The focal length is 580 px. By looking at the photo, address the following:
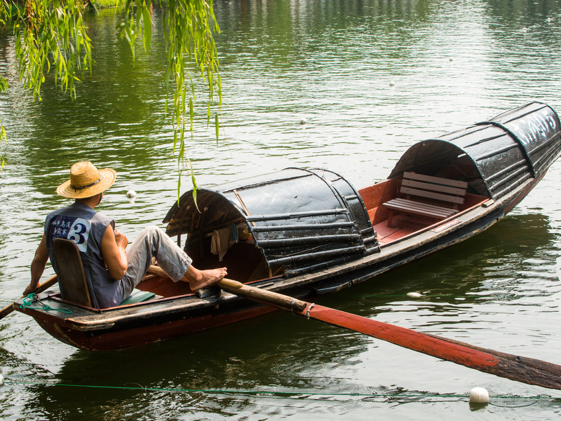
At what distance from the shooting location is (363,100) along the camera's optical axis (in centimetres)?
1767

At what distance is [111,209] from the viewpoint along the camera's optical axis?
9928 millimetres

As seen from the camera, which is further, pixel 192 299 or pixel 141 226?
pixel 141 226

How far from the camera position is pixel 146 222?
9.39 metres

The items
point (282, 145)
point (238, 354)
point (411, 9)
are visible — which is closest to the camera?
point (238, 354)

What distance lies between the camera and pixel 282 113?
53.9 ft

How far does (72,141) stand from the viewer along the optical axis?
46.3ft

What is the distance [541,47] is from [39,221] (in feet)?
71.9

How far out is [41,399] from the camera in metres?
5.46

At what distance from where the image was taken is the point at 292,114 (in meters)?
16.3

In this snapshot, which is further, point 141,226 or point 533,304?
point 141,226

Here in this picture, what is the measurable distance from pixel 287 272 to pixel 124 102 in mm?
13038

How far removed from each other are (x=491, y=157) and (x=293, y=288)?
433 cm

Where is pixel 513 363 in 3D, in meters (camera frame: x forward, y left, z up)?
(4.88, -1.95, -1.28)

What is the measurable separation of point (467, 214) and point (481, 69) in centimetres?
1421

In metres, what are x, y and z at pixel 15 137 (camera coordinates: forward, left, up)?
(14.50, 6.72, 1.84)

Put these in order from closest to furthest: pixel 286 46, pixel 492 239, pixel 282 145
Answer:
pixel 492 239 < pixel 282 145 < pixel 286 46

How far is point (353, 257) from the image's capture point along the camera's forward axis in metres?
7.00

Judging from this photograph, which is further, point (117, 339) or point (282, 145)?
point (282, 145)

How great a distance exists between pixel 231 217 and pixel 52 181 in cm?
541

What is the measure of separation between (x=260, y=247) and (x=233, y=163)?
6400 millimetres

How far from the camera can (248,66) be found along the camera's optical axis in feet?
75.5

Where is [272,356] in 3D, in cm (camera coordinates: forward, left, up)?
(623, 9, -157)
